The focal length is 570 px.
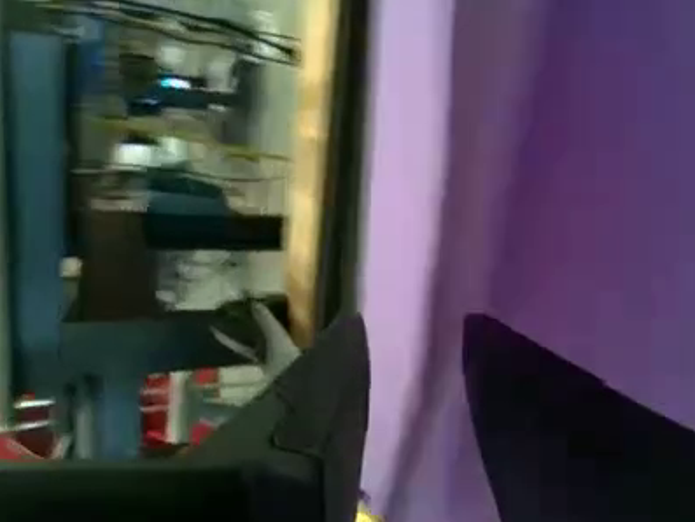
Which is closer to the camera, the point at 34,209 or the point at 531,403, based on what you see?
the point at 531,403

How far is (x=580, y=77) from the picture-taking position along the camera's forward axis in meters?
0.167

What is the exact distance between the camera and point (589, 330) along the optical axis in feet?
0.558

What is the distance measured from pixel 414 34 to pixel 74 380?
599 millimetres

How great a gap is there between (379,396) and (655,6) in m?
0.208

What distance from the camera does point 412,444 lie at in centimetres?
26.2

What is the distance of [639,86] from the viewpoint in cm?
14.9

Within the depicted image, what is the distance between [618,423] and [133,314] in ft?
2.252

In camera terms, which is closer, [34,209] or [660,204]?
[660,204]

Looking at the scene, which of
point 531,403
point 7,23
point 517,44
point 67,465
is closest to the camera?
point 67,465

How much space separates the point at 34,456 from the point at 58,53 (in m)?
2.046

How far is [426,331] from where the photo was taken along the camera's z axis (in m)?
0.248

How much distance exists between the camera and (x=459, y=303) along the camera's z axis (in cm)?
22.7

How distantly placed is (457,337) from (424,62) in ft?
0.382

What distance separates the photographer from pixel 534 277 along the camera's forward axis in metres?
0.189

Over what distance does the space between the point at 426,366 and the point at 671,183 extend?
13.4cm

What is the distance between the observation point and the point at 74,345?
2.174 ft

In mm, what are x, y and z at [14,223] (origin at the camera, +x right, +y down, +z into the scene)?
(-352, -40, 612)

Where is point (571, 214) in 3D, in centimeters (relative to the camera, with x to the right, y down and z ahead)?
(7.0, -1.4, 17.4)

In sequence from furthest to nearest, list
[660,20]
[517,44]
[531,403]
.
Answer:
[517,44]
[660,20]
[531,403]

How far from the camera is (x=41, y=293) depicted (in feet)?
2.088

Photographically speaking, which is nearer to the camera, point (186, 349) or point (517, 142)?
point (517, 142)

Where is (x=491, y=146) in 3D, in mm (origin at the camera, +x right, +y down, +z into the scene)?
(52, -42, 205)
